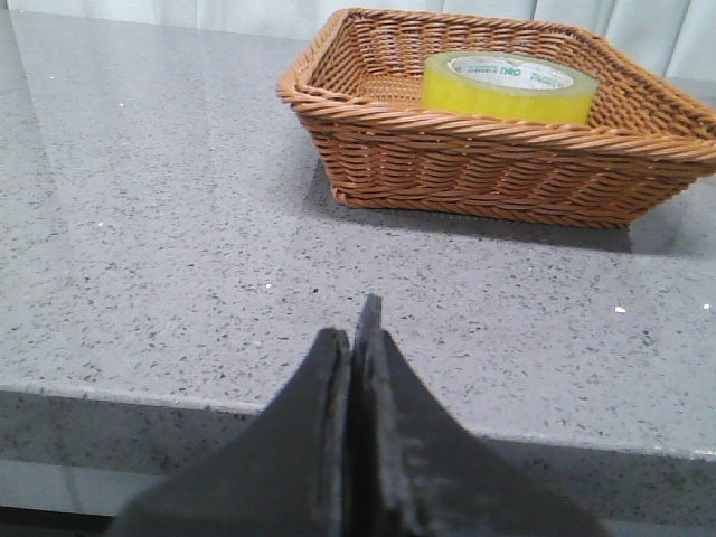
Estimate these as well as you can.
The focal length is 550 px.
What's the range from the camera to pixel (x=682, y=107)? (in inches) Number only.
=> 12.8
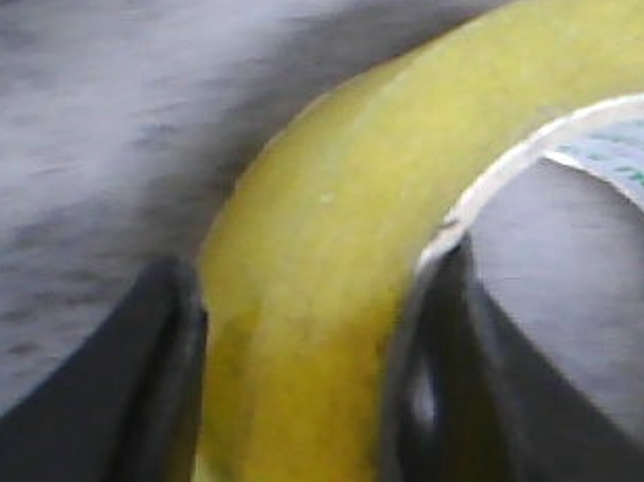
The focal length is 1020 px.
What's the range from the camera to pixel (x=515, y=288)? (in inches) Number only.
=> 7.3
